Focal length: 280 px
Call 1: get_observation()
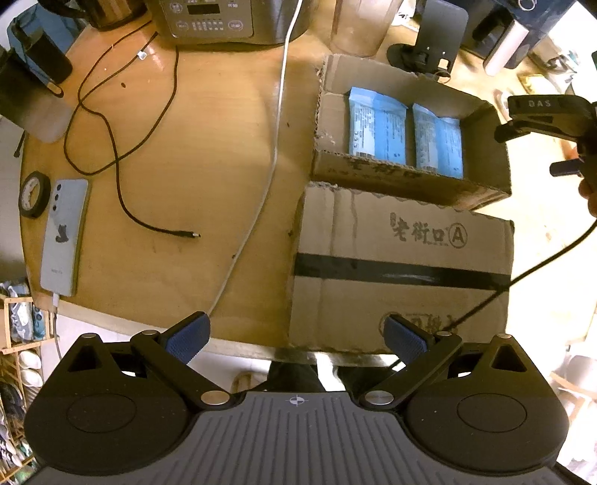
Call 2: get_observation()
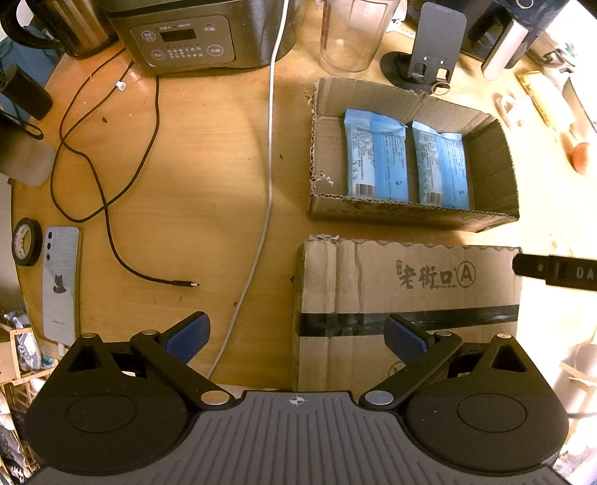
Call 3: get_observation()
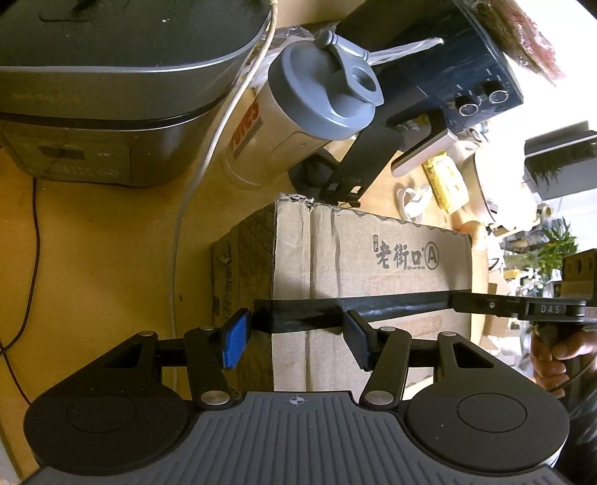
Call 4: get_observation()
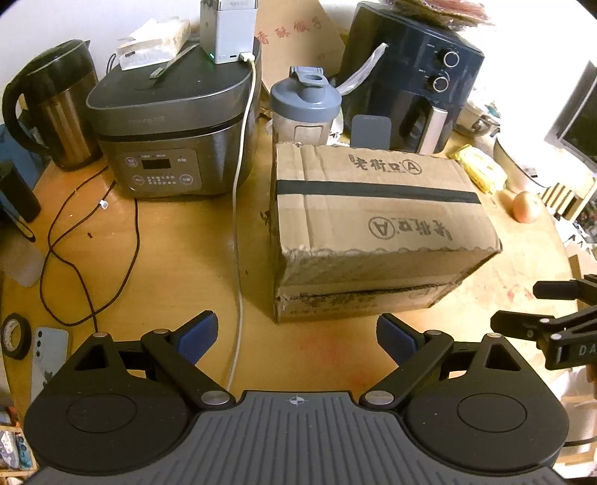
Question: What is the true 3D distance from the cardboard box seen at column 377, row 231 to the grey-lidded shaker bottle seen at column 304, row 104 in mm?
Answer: Approximately 170 millimeters

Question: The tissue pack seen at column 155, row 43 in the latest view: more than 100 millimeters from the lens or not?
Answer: Yep

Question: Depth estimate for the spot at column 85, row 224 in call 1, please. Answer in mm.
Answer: Approximately 276 millimeters

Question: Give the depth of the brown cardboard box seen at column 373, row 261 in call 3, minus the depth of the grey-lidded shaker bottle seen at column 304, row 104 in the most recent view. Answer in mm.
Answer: -105 millimeters

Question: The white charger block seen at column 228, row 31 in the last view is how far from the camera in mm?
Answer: Approximately 235 millimeters

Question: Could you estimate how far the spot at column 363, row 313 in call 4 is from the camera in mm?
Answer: Approximately 318 millimeters

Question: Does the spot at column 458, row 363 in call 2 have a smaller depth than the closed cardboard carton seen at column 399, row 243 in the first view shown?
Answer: Yep

